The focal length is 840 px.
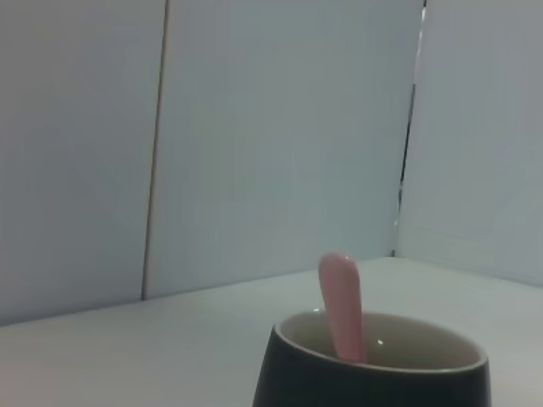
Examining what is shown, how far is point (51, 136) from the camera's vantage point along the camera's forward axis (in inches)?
22.69

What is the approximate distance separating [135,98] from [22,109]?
99 millimetres

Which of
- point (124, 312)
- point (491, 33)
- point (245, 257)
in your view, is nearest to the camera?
point (124, 312)

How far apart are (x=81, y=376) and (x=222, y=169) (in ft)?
0.896

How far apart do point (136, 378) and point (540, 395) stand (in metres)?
0.262

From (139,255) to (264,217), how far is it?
0.524 ft

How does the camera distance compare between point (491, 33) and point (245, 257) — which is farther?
point (491, 33)

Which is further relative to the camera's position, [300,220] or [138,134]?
[300,220]

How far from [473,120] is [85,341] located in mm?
550

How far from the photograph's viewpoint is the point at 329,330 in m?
0.346

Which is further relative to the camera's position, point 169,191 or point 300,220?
point 300,220

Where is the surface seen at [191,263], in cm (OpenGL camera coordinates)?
(-6.8, -5.1, -70.9)

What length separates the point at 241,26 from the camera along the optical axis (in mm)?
713

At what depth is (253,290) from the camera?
744 mm

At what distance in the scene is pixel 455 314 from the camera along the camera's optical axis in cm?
75.3

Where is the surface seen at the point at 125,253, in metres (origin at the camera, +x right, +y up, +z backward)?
(-0.114, -0.039, -0.649)

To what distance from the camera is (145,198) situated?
655 mm

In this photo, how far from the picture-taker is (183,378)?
508 millimetres

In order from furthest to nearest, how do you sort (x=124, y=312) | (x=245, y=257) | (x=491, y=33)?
(x=491, y=33) → (x=245, y=257) → (x=124, y=312)

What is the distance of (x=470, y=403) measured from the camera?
0.290 meters

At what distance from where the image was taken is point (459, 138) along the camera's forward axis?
95.5cm

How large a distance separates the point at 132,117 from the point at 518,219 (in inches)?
18.80

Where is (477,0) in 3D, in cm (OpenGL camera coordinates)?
(22.3, 22.1, -93.3)
